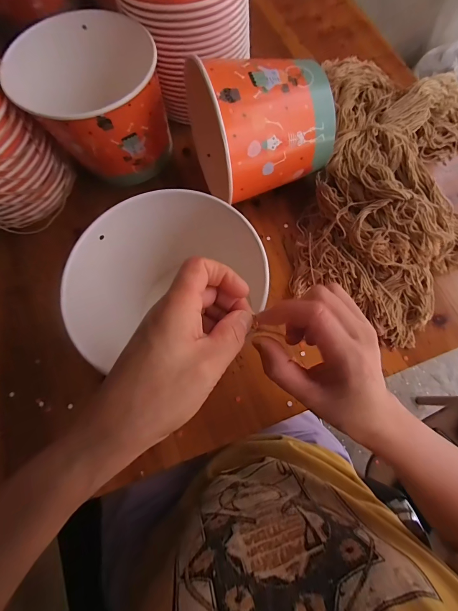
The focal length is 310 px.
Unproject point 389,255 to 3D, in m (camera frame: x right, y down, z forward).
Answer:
(0.180, -0.057, 0.321)

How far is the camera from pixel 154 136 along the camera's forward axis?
38.4cm

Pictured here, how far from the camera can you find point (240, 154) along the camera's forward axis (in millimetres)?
296

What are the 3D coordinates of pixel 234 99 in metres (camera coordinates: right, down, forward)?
(0.007, -0.198, 0.275)

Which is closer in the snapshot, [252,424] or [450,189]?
[252,424]

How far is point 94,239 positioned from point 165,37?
26.4cm

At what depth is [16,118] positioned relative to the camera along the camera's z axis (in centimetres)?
34.7

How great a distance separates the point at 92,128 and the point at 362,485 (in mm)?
525

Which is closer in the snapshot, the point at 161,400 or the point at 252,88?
the point at 161,400

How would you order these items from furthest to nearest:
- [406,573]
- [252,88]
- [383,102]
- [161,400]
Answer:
[383,102]
[252,88]
[406,573]
[161,400]

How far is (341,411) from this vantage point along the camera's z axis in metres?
0.217

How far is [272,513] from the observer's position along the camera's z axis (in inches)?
11.97

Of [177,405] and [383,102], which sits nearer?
[177,405]

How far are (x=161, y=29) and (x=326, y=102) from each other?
0.210m

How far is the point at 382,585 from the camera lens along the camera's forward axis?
0.701 feet

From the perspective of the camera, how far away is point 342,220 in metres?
0.345

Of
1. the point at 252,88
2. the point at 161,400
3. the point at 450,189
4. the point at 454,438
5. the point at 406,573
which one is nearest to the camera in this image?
the point at 161,400

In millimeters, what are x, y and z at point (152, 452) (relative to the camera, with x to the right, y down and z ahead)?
(-77, 150, 354)

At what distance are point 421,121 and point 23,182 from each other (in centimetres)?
51.0

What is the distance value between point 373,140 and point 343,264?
166mm

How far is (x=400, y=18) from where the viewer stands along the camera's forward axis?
2.537 ft

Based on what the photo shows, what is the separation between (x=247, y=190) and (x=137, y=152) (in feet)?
0.513

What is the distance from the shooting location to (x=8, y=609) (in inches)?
24.70
